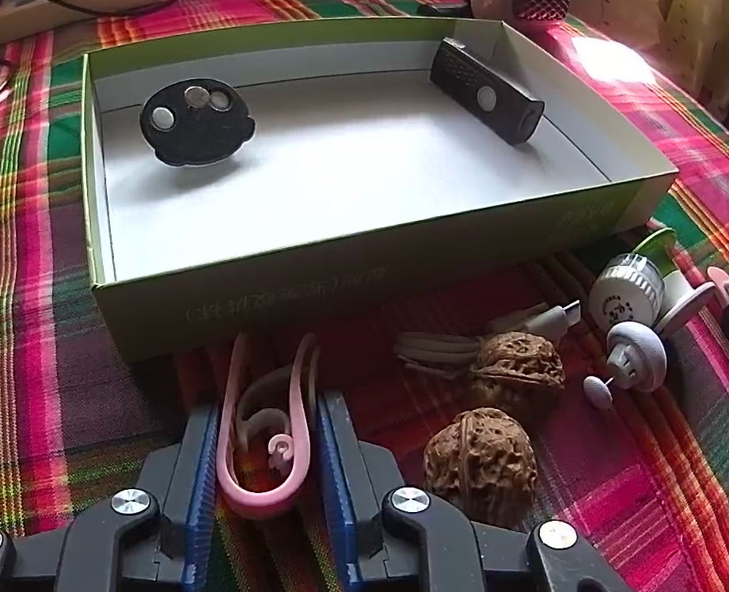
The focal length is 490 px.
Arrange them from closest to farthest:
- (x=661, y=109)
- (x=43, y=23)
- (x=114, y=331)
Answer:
1. (x=114, y=331)
2. (x=43, y=23)
3. (x=661, y=109)

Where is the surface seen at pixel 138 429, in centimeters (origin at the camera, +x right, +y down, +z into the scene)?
(-6.0, 3.7, 11.9)

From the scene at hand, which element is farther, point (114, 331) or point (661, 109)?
point (661, 109)

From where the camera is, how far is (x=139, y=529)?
6.7 centimetres

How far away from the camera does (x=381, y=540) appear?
7.4 cm

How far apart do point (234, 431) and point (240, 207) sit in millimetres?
92

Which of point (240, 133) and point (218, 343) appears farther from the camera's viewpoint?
point (240, 133)

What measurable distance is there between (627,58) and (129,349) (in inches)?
19.55

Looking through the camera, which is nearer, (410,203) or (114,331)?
(114,331)

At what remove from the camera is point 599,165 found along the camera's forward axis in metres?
0.233

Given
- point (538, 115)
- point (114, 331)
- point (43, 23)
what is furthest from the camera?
point (43, 23)

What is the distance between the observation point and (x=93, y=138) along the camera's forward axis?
159 mm

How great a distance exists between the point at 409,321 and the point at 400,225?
0.038m

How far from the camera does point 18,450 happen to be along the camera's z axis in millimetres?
106

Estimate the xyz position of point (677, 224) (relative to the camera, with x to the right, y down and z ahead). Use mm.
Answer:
(173, -36, 223)

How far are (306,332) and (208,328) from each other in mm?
31

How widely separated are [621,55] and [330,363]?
44.8 cm

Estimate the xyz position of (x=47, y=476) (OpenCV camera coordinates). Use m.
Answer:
(-0.083, 0.050, 0.104)

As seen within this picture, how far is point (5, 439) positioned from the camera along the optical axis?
0.107 metres

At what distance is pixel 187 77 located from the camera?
208 mm

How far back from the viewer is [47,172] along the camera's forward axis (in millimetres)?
172

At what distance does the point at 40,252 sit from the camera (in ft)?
0.490

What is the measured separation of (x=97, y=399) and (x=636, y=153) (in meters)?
0.250
